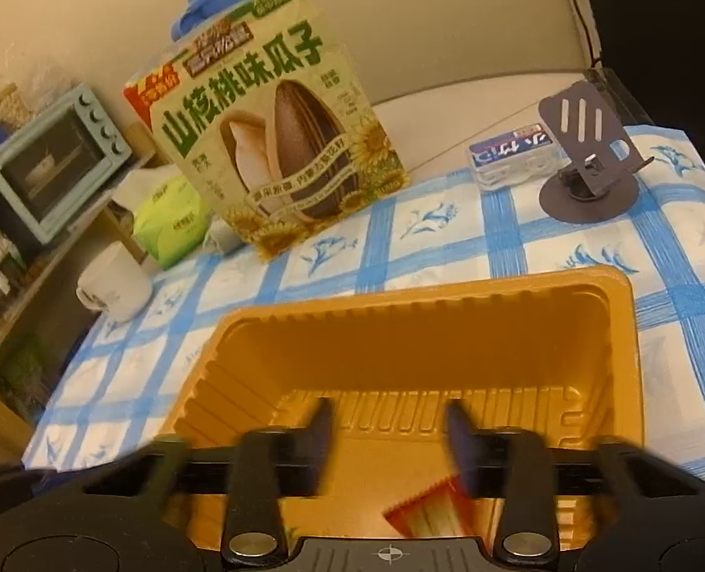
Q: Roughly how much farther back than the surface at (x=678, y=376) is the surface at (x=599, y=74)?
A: 30.1 cm
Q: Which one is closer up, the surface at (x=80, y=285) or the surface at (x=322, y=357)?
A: the surface at (x=322, y=357)
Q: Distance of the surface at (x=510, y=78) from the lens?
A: 60.7 cm
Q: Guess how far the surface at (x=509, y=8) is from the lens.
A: 87.6 cm
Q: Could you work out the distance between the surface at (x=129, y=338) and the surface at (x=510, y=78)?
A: 64.0 cm
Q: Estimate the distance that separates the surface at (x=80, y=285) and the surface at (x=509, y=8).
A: 99.9 cm
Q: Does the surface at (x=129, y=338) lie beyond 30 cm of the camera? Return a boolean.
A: true
